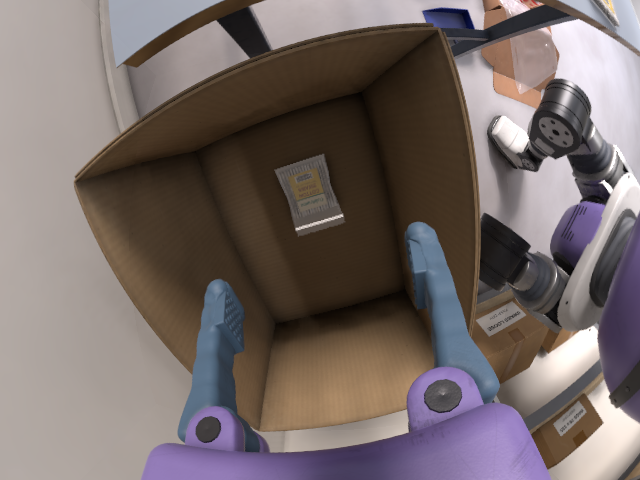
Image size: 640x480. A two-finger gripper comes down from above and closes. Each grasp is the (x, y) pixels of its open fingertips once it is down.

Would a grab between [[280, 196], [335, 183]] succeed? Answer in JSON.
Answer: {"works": true}

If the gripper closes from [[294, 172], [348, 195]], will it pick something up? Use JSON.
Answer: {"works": false, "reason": "finger_hits_object"}

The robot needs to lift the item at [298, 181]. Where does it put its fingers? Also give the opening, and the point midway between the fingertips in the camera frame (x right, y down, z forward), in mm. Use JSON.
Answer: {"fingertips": [[280, 196], [335, 178]], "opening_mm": 90, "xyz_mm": [-19, -80, 363]}

